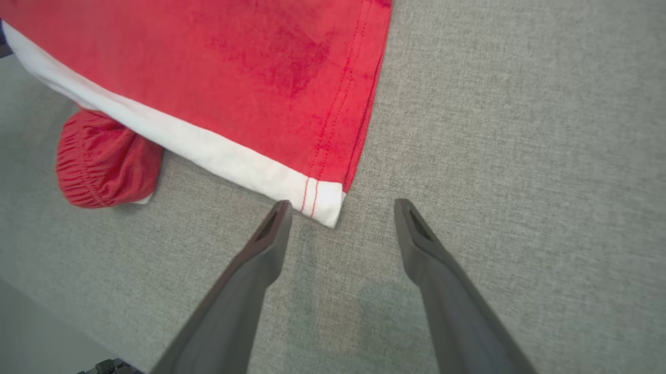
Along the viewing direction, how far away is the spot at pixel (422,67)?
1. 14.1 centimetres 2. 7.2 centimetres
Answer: 1
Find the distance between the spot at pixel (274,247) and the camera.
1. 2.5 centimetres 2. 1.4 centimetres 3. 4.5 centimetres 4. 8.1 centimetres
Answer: 4
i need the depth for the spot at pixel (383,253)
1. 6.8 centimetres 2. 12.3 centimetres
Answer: 2
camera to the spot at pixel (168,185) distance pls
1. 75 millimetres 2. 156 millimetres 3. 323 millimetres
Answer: 2
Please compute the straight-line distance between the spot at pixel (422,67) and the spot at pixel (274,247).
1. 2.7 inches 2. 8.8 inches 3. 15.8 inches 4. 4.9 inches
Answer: 4
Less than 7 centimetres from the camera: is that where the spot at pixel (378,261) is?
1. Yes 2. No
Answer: 2
